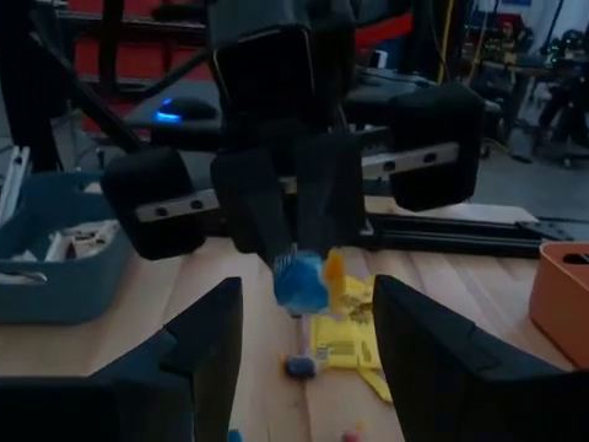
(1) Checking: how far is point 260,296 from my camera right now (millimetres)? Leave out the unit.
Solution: 434
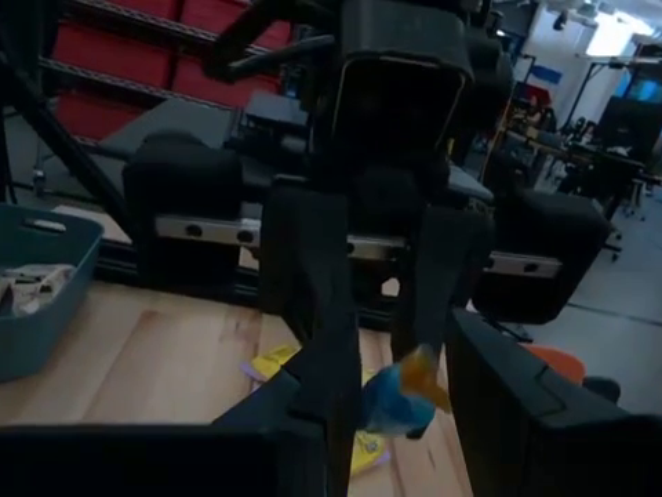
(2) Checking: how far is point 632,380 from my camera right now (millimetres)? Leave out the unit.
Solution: 2352
